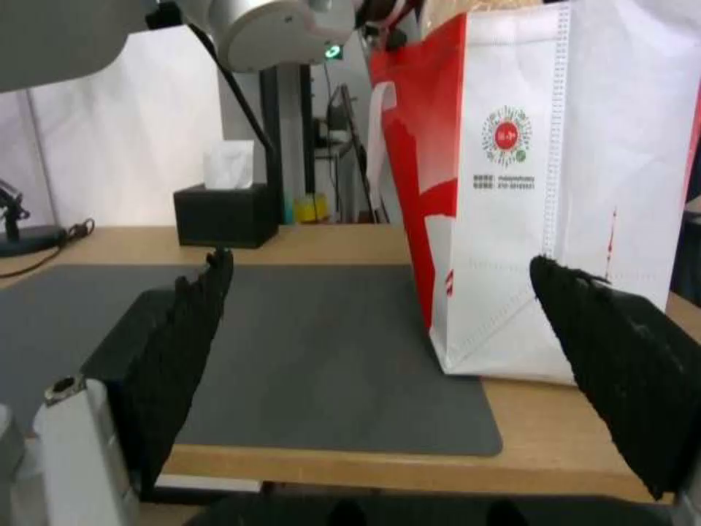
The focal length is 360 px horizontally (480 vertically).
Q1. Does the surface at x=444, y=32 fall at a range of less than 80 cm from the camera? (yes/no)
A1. yes

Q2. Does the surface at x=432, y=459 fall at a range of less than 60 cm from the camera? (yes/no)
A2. yes

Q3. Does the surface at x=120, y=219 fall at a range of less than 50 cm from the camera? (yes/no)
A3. no

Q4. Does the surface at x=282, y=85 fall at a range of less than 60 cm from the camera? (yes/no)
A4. no

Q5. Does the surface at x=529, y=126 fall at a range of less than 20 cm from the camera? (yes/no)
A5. no

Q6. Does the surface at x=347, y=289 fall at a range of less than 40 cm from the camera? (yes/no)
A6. no

